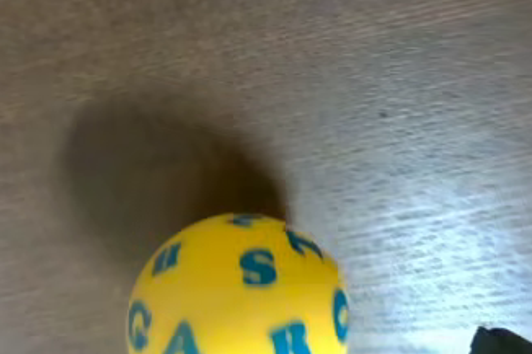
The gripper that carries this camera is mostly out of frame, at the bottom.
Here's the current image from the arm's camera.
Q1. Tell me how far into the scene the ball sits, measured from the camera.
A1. 132 millimetres

